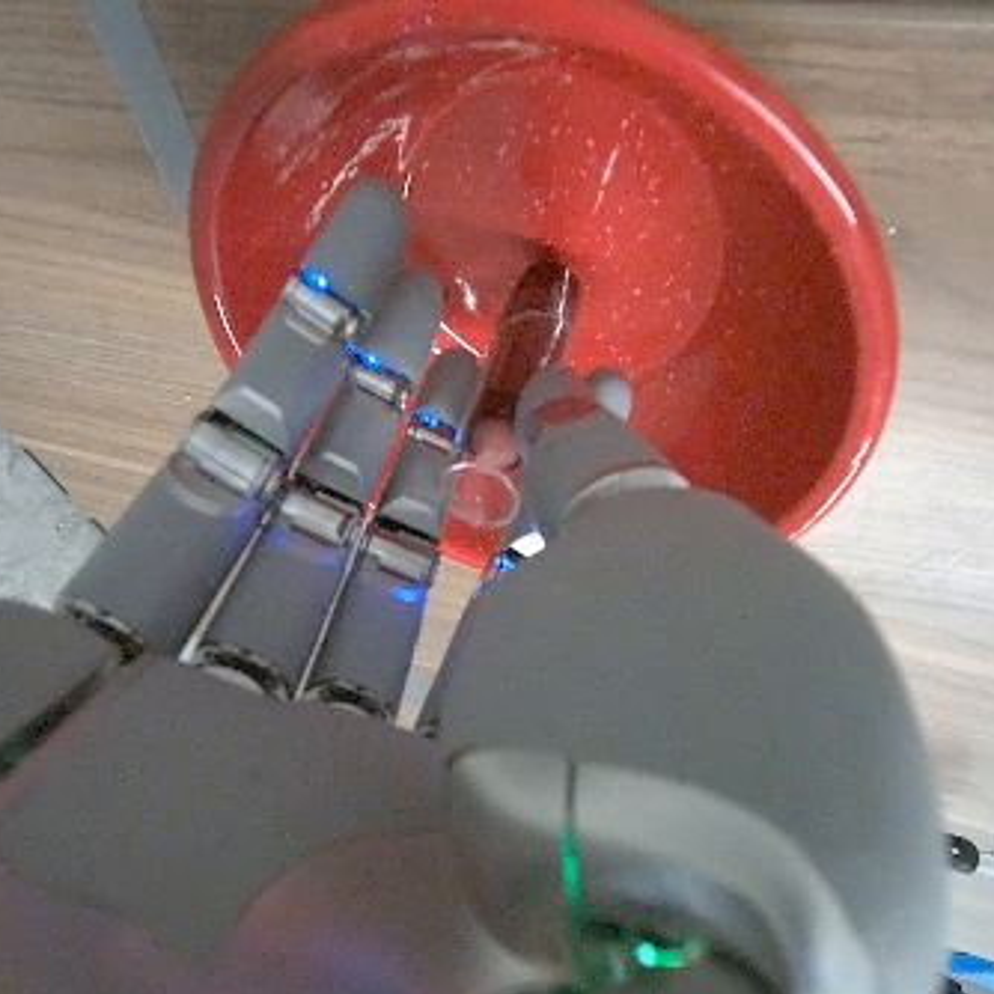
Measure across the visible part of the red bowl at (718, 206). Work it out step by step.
True span ≈ 13.2 cm
Edge pixels: (215, 117), (896, 322)
Span in the image = sqrt((896 - 215)^2 + (322 - 117)^2) = 711 px
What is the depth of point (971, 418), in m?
0.187
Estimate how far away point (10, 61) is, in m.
0.195
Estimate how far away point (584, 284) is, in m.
0.190
